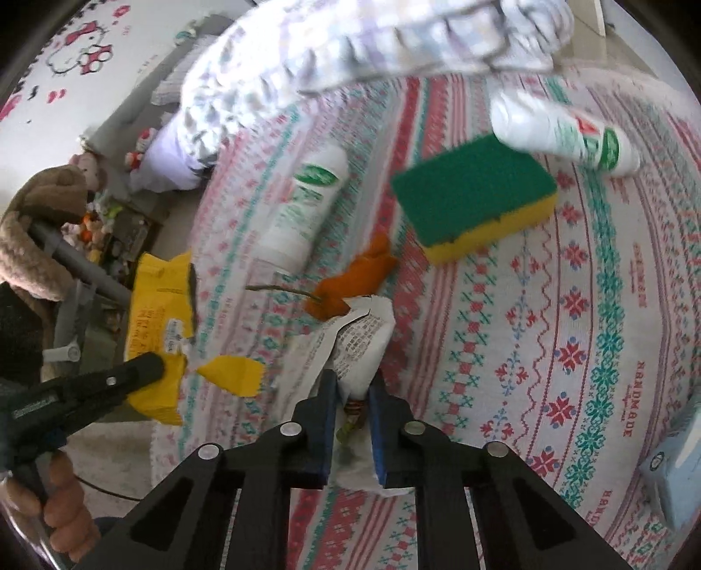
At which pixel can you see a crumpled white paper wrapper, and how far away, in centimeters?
(359, 347), 11.8 centimeters

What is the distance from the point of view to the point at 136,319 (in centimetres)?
14.4

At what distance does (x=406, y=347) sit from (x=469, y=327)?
3.6 cm

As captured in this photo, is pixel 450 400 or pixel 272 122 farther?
pixel 272 122

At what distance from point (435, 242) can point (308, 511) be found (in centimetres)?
18.0

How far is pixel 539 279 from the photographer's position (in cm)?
11.9

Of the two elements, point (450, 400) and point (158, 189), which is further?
point (158, 189)

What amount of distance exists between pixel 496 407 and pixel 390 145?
8.13 inches

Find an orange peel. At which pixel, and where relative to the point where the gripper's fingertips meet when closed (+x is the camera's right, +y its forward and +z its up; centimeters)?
(351, 281), offset (-0.2, 2.7, 5.2)

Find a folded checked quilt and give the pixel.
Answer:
(351, 53)

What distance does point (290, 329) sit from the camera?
0.187 metres

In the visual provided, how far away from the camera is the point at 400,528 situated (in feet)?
0.368

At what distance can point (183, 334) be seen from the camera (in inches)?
5.67

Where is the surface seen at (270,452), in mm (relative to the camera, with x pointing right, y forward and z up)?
(-23, 67, -41)

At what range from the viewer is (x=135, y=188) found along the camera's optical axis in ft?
3.555

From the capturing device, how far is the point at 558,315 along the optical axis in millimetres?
109

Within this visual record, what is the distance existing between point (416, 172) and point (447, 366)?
0.109 m

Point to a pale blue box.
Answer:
(675, 474)

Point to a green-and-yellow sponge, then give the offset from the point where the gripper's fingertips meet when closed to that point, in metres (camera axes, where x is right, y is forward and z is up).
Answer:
(473, 193), offset (0.061, -0.010, 0.095)

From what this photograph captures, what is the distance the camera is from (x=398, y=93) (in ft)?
0.700

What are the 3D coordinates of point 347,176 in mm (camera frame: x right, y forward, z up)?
(-4, 193, 102)

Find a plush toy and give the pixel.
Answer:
[57, 191]

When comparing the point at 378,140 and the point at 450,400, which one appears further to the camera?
the point at 378,140
